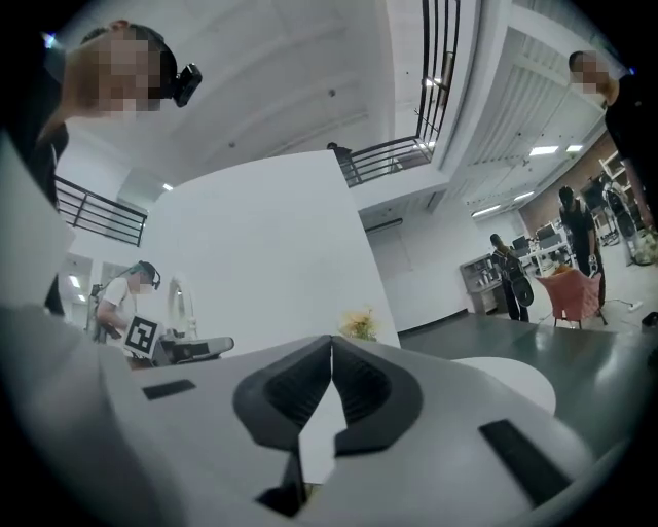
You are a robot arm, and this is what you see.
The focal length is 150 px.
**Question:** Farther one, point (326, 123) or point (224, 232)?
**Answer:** Point (326, 123).

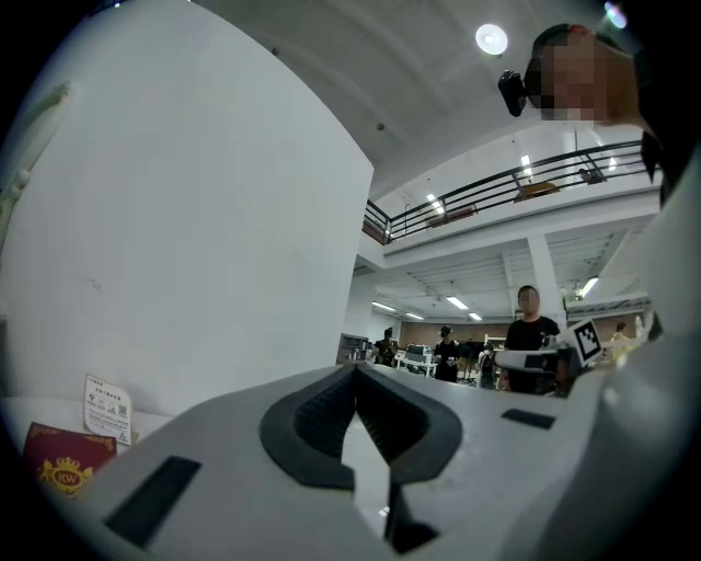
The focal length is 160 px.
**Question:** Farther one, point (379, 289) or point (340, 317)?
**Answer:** Point (379, 289).

